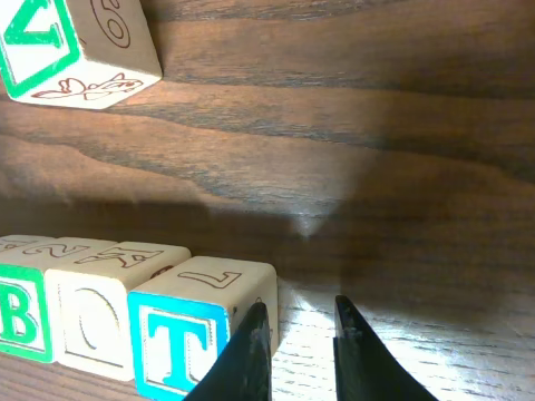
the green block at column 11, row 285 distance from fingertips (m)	0.085
